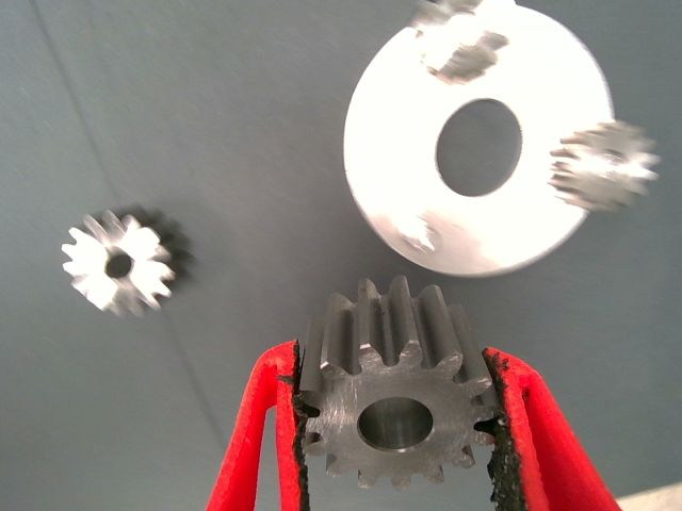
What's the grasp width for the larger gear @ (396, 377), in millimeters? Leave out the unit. 35
